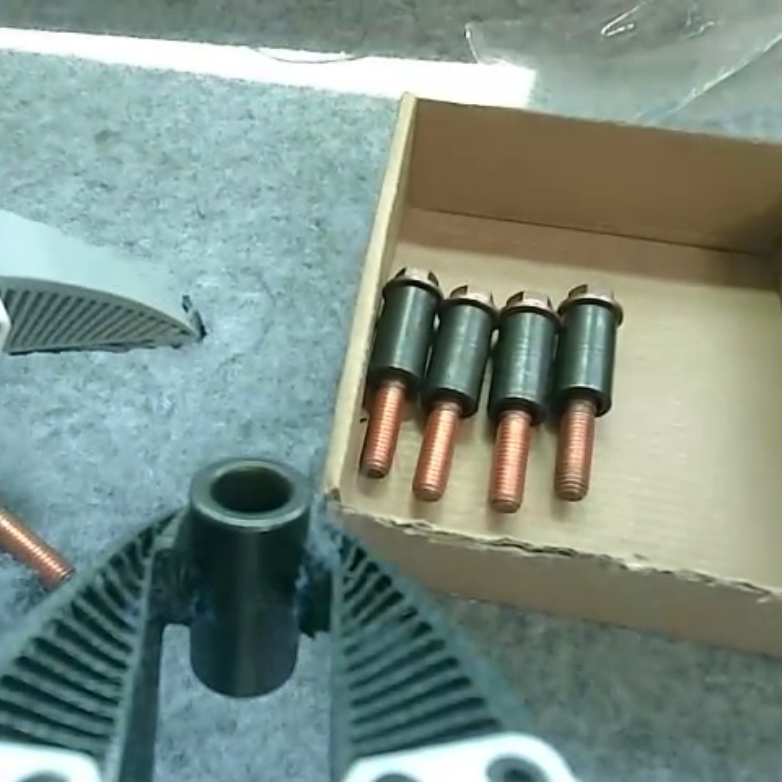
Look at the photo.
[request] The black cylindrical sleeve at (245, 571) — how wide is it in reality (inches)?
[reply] 0.7 in
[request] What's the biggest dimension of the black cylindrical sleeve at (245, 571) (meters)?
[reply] 0.042 m
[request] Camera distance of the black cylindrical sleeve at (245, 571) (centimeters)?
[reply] 11.2 cm
